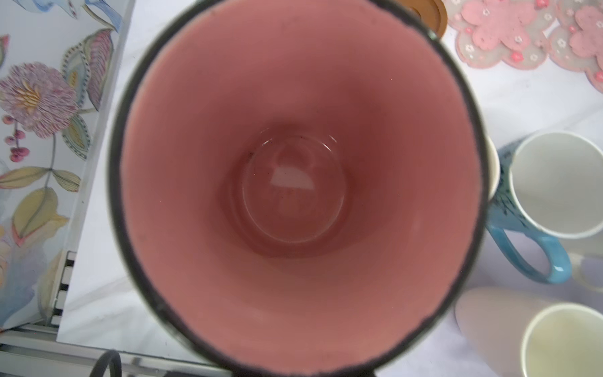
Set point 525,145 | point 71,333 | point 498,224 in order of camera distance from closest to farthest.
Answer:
point 525,145 → point 498,224 → point 71,333

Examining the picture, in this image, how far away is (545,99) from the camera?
29.5 cm

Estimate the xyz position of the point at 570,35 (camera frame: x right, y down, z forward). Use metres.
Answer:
(0.370, -0.197, 0.303)

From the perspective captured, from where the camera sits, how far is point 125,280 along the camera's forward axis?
0.291m

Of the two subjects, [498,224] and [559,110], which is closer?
[498,224]

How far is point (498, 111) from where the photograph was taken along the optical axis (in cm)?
29.6

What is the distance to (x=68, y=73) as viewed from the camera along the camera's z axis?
0.331 metres

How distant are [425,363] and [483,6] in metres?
0.448

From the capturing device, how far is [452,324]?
0.264 m

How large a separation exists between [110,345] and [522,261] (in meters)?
0.466

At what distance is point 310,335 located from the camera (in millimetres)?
66

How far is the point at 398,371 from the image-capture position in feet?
0.853

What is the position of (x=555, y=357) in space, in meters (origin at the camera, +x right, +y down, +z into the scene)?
(0.226, 0.139, 0.205)

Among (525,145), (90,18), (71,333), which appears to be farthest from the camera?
(90,18)

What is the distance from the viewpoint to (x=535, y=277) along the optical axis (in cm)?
20.6

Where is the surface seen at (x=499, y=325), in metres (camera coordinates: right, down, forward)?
(0.166, 0.107, 0.193)

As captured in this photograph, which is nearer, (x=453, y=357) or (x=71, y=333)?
(x=453, y=357)

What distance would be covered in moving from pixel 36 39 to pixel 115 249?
278 millimetres

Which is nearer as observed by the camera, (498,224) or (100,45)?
(498,224)

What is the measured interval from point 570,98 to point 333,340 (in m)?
0.441

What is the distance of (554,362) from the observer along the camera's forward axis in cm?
20.5

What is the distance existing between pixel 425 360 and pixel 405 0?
0.434 m

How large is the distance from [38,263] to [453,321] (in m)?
0.548
